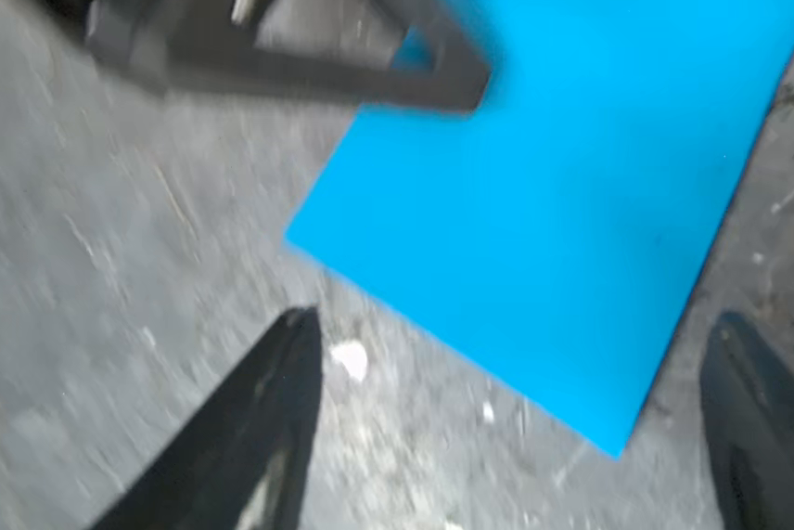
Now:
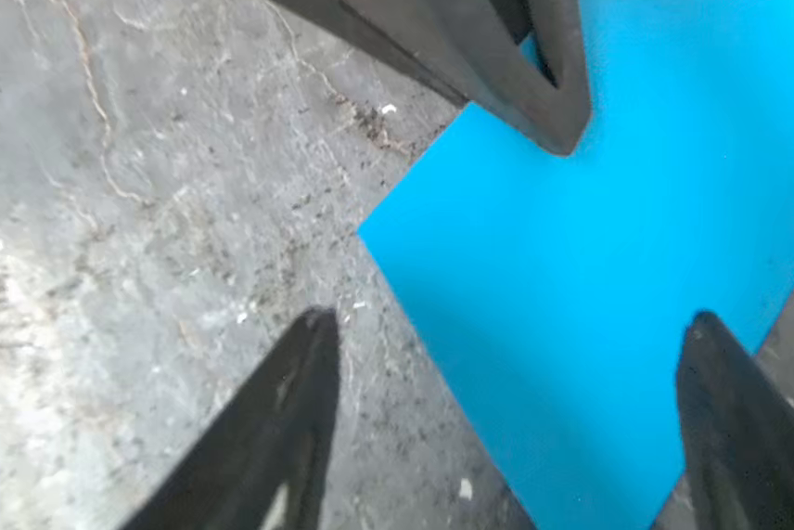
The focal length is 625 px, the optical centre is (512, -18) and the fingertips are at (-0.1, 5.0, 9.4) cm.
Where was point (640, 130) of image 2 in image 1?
[550, 66]
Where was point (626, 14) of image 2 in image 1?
out of view
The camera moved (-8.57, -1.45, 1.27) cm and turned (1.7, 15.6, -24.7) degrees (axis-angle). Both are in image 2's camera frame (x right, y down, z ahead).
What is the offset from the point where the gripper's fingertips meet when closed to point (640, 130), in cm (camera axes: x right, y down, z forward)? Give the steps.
Same point in image 1: (550, 66)
Lens distortion: small
With the camera's turn undone = (550, 66) rotated by (-1.7, -15.6, 24.7) degrees = (338, 59)
Parallax in x = 338 - 640 = -302 px
Pixels from centre = 338 - 512 = -174 px
Depth = (focal length * move right - pixels from centre * move ahead) / parallax = (625 * (-8.57) - (-174) * 1.27) / (-302) = (-5356.25 - (-220.98)) / (-302) = -5135.27 / (-302) = 17.0 cm
Right of the camera ~ 3.5 cm
Down from the camera ~ 3.8 cm
From the fingertips = (right, down, depth) - fingertips = (3.5, 3.8, 17.0) - (-0.1, 5.0, 9.4) = (3.6, -1.2, 7.6) cm
If I closed now, would that point be between the fingertips? no
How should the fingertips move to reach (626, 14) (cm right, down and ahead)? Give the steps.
Same point in image 1: out of view, so can't triangulate
Estimated depth ~ 17.8 cm
Right of the camera = (x - centre x) * depth / focal length = (626 - 512) * 17.8 / 625 = 3.2 cm
Down from the camera = (y - centre y) * depth / focal length = (14 - (-18)) * 17.8 / 625 = 0.9 cm
From the fingertips = (right, down, depth) - fingertips = (3.2, 0.9, 17.8) - (-0.1, 5.0, 9.4) = (3.3, -4.1, 8.4) cm
If I closed now, would that point be between the fingertips? no
